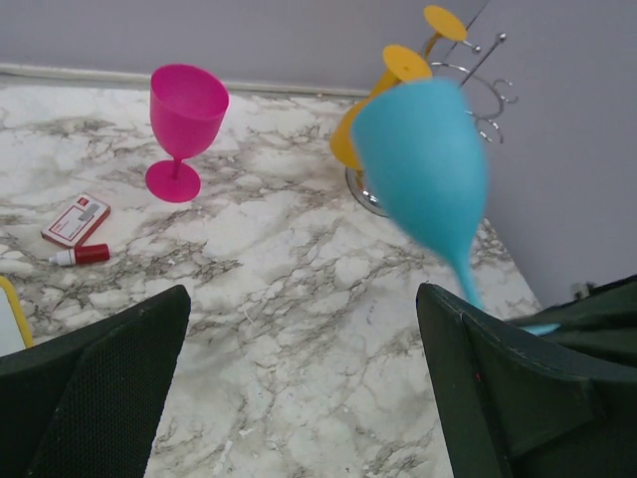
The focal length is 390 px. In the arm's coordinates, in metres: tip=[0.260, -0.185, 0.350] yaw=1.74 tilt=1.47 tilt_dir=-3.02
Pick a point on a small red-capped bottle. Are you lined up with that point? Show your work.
Small red-capped bottle: pixel (87, 254)
Spot straight below the gripper: (183, 426)
Error right in the picture ≈ -0.140 m
Error up in the picture ≈ 0.168 m
Picture right, in the arm's axes = (cos(yaw), sin(yaw)) = (cos(1.74), sin(1.74)) = (-0.168, 0.986)
Picture up, in the arm's axes = (-sin(yaw), cos(yaw)) = (-0.986, -0.168)
Move = error right * picture right + error up * picture up = -0.140 * (-0.168, 0.986) + 0.168 * (-0.986, -0.168) = (-0.142, -0.166) m
Goal = tip + move = (0.260, -0.185) + (-0.142, -0.166) = (0.118, -0.351) m
Distance to move = sqrt((-0.142)^2 + (-0.166)^2) = 0.218 m
Lined up (within 0.02 m)? 0.218 >= 0.02, so no
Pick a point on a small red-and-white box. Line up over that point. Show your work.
Small red-and-white box: pixel (78, 221)
Spot straight below the gripper: (183, 426)
Error right in the picture ≈ -0.160 m
Error up in the picture ≈ 0.208 m
Picture right, in the arm's axes = (cos(yaw), sin(yaw)) = (cos(1.74), sin(1.74)) = (-0.168, 0.986)
Picture up, in the arm's axes = (-sin(yaw), cos(yaw)) = (-0.986, -0.168)
Move = error right * picture right + error up * picture up = -0.160 * (-0.168, 0.986) + 0.208 * (-0.986, -0.168) = (-0.178, -0.193) m
Goal = tip + move = (0.260, -0.185) + (-0.178, -0.193) = (0.082, -0.378) m
Distance to move = sqrt((-0.178)^2 + (-0.193)^2) = 0.263 m
Lined up before moving (within 0.02 m)? 0.263 >= 0.02, so no
